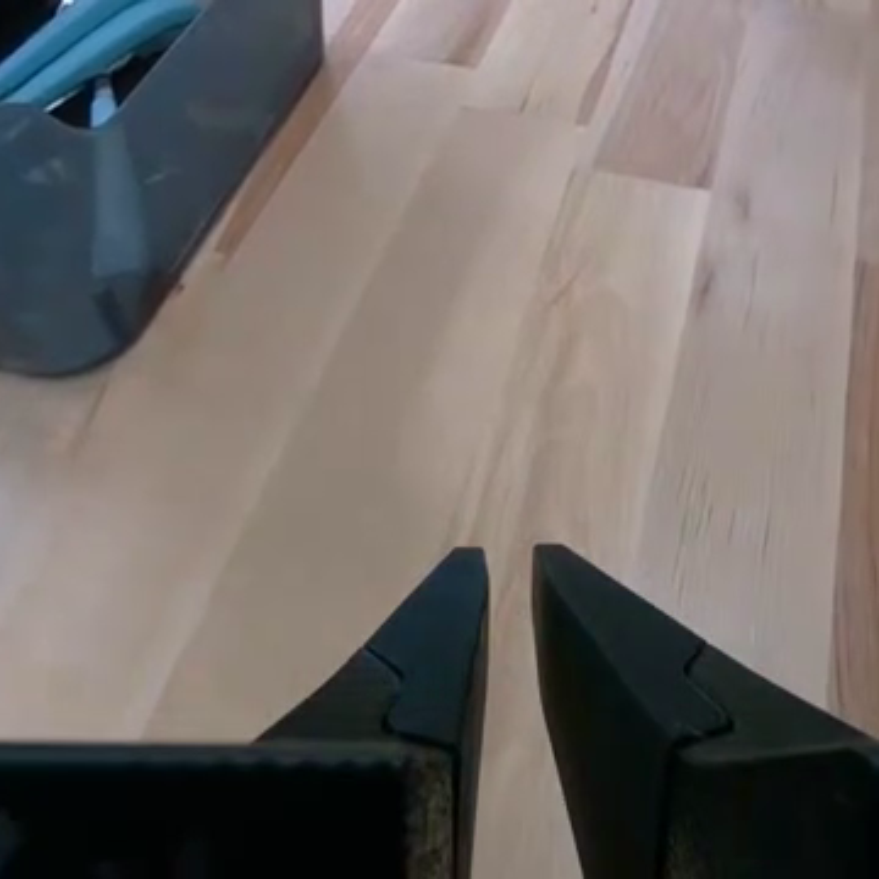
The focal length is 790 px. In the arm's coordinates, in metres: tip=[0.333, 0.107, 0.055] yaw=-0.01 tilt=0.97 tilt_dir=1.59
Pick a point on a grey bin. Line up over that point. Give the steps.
Grey bin: pixel (3, 255)
Going straight down, the gripper lands at: (511, 725)
Offset right in the image ≈ -0.111 m
Offset up in the image ≈ 0.090 m
Image right, in the arm's axes = (cos(yaw), sin(yaw)) = (cos(-0.01), sin(-0.01)) = (1.000, -0.010)
Image up, in the arm's axes = (-sin(yaw), cos(yaw)) = (0.010, 1.000)
Move = offset right × image right + offset up × image up = -0.111 × (1.000, -0.010) + 0.090 × (0.010, 1.000) = (-0.110, 0.091) m
New position = tip + move = (0.333, 0.107) + (-0.110, 0.091) = (0.223, 0.198) m
Distance to move = √((-0.110)² + 0.091²) = 0.143 m
Lined up already (within 0.02 m)? 0.143 ≥ 0.02, so no
